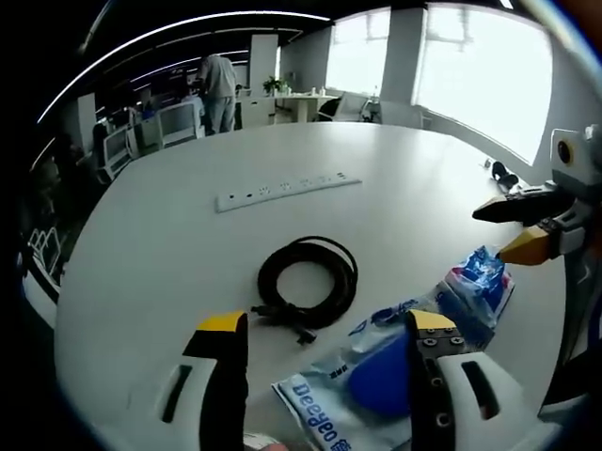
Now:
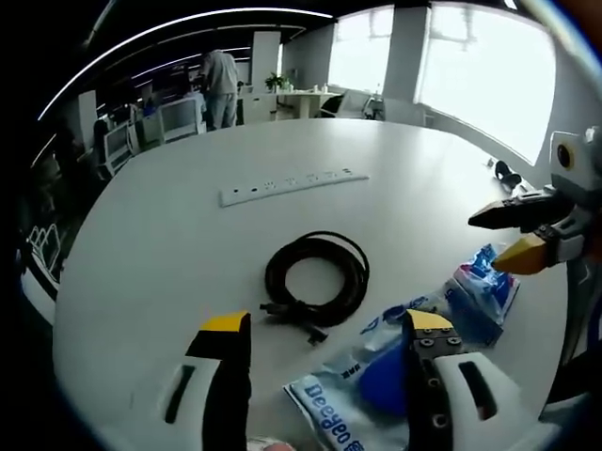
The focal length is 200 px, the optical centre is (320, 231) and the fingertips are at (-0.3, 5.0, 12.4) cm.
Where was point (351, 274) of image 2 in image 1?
[341, 278]
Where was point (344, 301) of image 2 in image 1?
[334, 303]
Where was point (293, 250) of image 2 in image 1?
[285, 254]
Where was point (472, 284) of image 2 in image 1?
[463, 287]
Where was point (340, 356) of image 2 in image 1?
[329, 357]
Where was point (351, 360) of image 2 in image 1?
[339, 361]
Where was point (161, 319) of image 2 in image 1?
[159, 322]
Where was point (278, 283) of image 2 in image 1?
[270, 286]
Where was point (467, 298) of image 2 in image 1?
[458, 301]
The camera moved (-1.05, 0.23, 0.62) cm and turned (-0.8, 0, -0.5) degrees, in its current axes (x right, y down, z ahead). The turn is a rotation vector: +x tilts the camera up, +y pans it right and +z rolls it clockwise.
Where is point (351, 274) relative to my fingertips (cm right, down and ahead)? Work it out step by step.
In image 1: (341, 278)
Lens distortion: too large to triangulate
Depth by eye: about 20.4 cm
Right of the camera: about 3.2 cm
Down from the camera: about 4.6 cm
Offset = (right, down, depth) - fingertips = (3.2, 4.6, 20.4) - (-0.3, 5.0, 12.4) = (3.5, -0.4, 8.0) cm
Would the fingertips close on that exact spot? no
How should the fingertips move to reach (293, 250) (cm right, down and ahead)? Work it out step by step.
In image 1: (285, 254)
Lens distortion: small
Corrected for the turn = (285, 254) rotated by (0.8, 0, 0.5) degrees = (285, 251)
Parallax in x = 285 - 293 = -8 px, too small to triangulate
Depth by eye: about 22.7 cm
Right of the camera = (x - centre x) * depth / focal length = (293 - 320) * 22.7 / 200 = -3.1 cm
Down from the camera = (y - centre y) * depth / focal length = (250 - 231) * 22.7 / 200 = 2.2 cm
Offset = (right, down, depth) - fingertips = (-3.1, 2.2, 22.7) - (-0.3, 5.0, 12.4) = (-2.8, -2.8, 10.3) cm
Would the fingertips close on that exact spot? no
